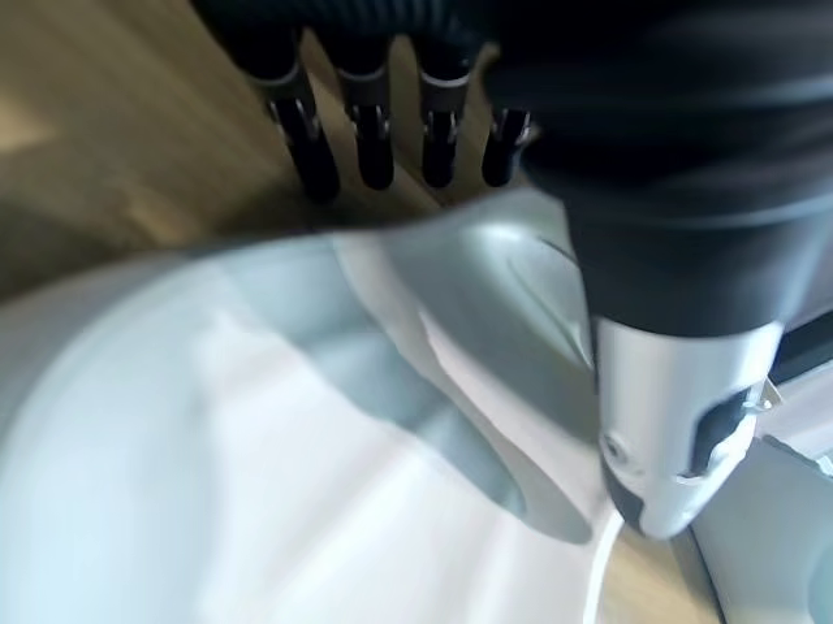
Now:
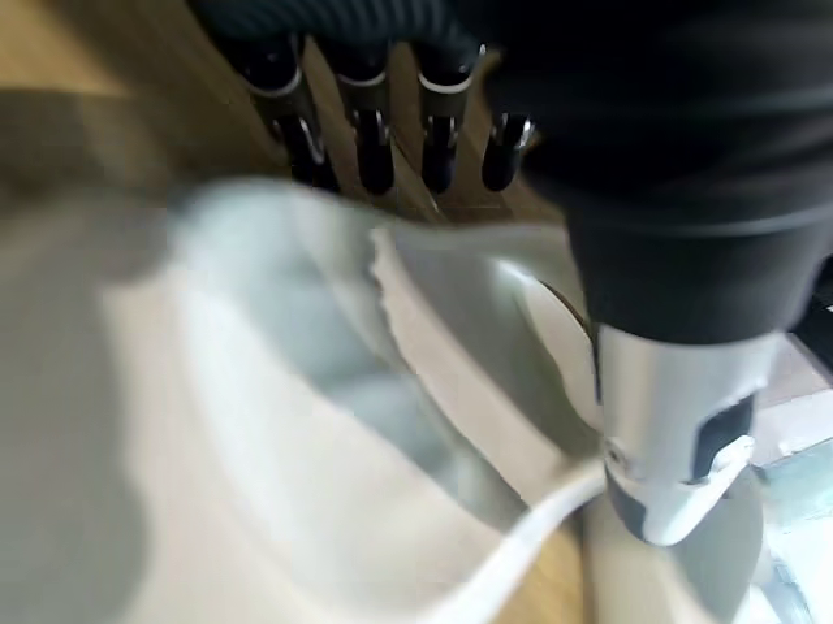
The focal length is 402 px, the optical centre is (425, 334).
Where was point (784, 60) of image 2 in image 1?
on the gripper
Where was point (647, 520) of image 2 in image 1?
on the gripper
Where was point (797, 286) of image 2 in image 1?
on the gripper
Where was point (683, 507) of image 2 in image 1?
on the gripper
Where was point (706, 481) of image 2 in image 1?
on the gripper
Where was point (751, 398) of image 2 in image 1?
on the gripper
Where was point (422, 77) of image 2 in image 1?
on the gripper
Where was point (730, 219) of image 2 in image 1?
on the gripper
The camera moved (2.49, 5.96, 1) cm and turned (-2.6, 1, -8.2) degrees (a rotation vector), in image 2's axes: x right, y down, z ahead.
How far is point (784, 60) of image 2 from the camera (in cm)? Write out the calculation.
In image 1: it moves with the camera, so can't triangulate
Depth by eye ≈ 4.3 cm
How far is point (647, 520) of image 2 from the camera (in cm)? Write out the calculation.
In image 1: it moves with the camera, so can't triangulate
Depth by eye ≈ 11.0 cm
